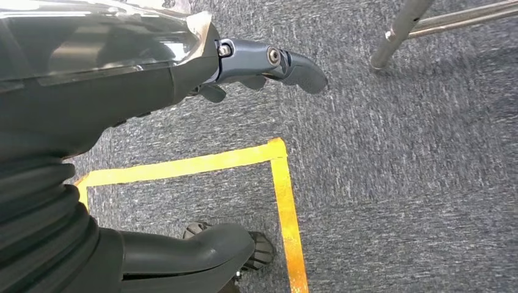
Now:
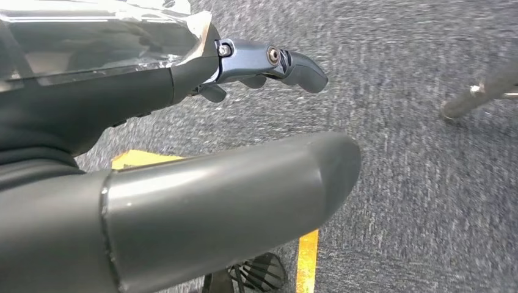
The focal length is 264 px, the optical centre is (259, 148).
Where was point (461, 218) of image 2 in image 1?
[408, 152]
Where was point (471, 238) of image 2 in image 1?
[420, 167]
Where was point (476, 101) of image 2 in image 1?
[391, 45]
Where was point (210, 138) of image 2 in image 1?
[171, 139]
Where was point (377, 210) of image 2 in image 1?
[340, 164]
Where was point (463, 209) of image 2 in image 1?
[408, 144]
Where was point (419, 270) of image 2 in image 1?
[387, 206]
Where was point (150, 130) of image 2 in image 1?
[108, 146]
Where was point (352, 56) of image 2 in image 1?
[286, 34]
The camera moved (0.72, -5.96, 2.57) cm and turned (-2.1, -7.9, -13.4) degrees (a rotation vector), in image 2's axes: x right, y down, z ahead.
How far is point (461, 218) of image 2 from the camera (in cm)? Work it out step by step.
In image 1: (408, 152)
Lens distortion: small
Without the rotation = (408, 152) rotated by (2.1, 7.9, 13.4) degrees = (455, 184)
Parallax in y = 184 - 218 = -34 px
Pixels from centre = 184 - 148 = 36 px
Depth = (focal length × move down - pixels from centre × move ahead) / parallax = (264 × (-5.96) - 36 × 2.57) / (-34) = (-1573.44 - 92.52) / (-34) = -1665.96 / (-34) = 49.0 cm
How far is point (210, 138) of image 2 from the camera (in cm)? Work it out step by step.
In image 1: (171, 139)
Lens distortion: small
Without the rotation = (171, 139) rotated by (2.1, 7.9, 13.4) degrees = (215, 114)
Parallax in y = 114 - 138 = -24 px
Pixels from centre = 114 - 148 = -34 px
Depth = (focal length × move down - pixels from centre × move ahead) / parallax = (264 × (-5.96) - (-34) × 2.57) / (-24) = (-1573.44 - (-87.38)) / (-24) = -1486.06 / (-24) = 61.9 cm
